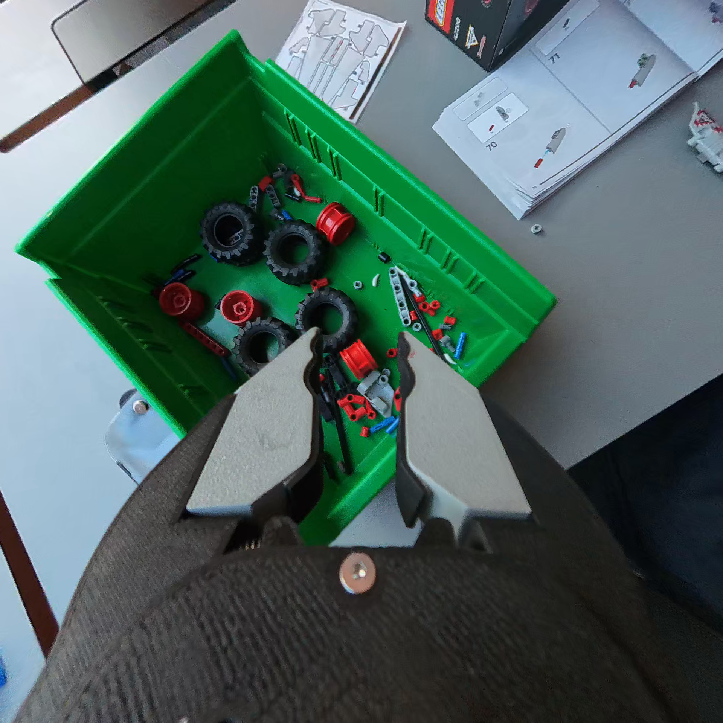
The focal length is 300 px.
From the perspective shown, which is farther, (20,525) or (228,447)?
(20,525)

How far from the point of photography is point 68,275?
219mm

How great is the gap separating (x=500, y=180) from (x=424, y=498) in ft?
1.025

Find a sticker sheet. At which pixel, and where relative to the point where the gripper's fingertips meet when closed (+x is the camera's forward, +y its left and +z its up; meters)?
[344, 55], offset (0.160, 0.017, 0.301)

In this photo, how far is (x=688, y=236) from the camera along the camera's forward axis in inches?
10.51

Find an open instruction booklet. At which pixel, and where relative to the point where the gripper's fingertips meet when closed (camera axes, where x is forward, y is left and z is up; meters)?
[567,117], offset (0.129, -0.191, 0.211)

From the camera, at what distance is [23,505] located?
0.291 metres

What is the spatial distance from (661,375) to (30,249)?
1.612 ft

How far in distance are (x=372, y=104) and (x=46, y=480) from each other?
489 mm

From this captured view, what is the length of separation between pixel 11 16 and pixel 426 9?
0.475 m

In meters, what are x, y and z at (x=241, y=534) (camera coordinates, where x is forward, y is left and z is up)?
(0.060, 0.024, -0.035)

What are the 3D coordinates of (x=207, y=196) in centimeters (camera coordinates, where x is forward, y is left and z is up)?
(27.3, 13.9, 14.8)

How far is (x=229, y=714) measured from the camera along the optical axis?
37 mm

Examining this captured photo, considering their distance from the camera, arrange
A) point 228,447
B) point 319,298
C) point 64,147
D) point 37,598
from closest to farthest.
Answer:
1. point 228,447
2. point 319,298
3. point 37,598
4. point 64,147

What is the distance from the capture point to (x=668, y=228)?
0.884 feet

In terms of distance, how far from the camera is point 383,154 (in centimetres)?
19.0

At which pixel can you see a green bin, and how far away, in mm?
(156, 187), 238 mm

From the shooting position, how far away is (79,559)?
0.926 ft

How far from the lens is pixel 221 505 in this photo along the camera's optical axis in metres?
0.064

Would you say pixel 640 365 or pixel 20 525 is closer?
pixel 640 365
